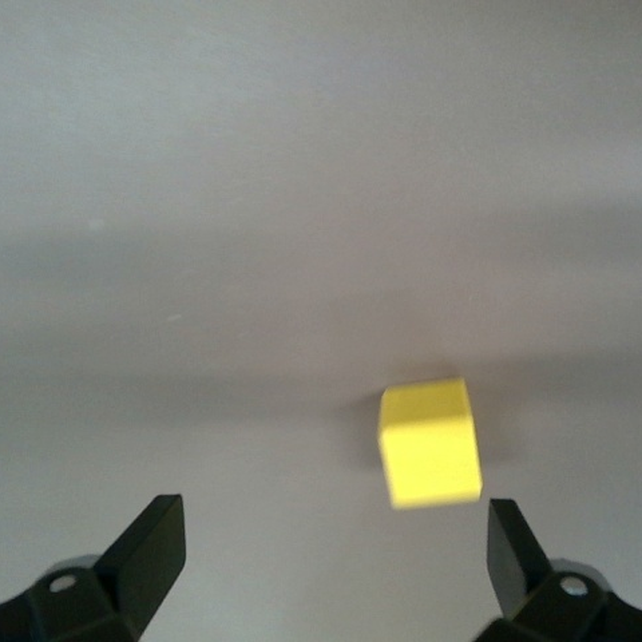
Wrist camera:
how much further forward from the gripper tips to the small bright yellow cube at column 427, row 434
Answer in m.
0.114 m.
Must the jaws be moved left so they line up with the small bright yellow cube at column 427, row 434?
No.
